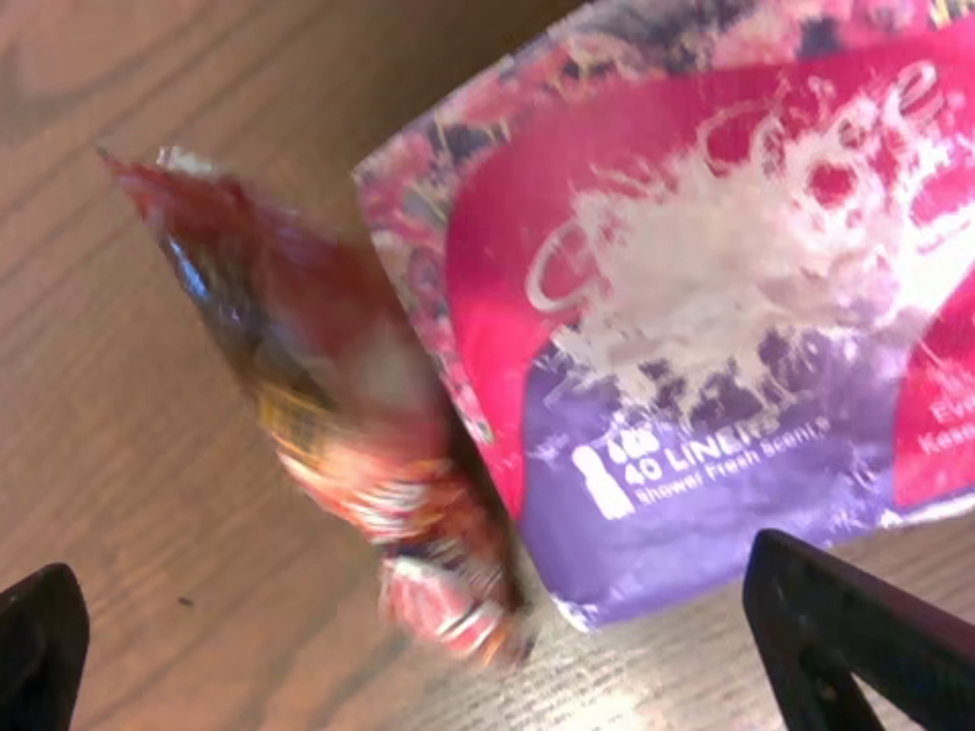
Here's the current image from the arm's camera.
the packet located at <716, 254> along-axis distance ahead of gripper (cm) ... 5
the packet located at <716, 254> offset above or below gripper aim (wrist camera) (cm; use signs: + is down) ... -4
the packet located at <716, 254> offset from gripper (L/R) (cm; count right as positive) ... +6
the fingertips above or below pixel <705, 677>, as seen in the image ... above
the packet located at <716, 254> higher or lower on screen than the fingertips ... higher
